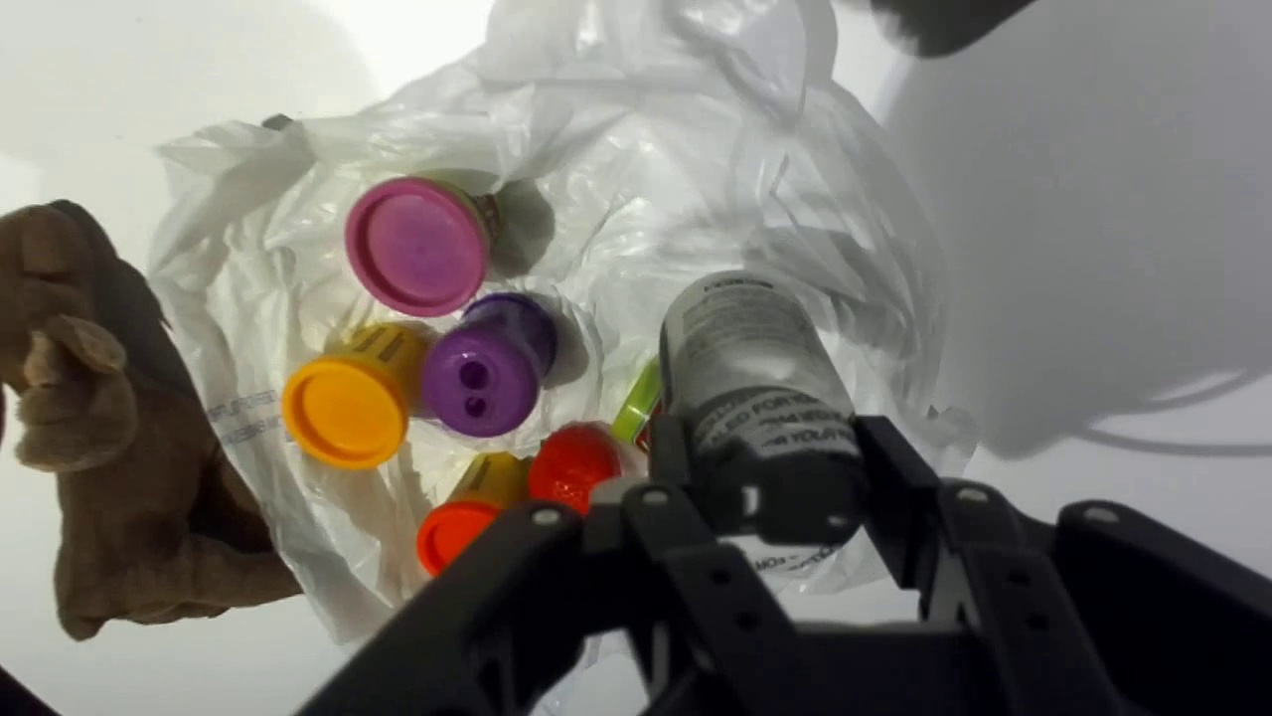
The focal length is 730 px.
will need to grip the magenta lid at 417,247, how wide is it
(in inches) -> 2.0 inches
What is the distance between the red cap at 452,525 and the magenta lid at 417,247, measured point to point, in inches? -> 5.2 inches
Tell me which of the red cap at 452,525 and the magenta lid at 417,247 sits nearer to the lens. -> The magenta lid
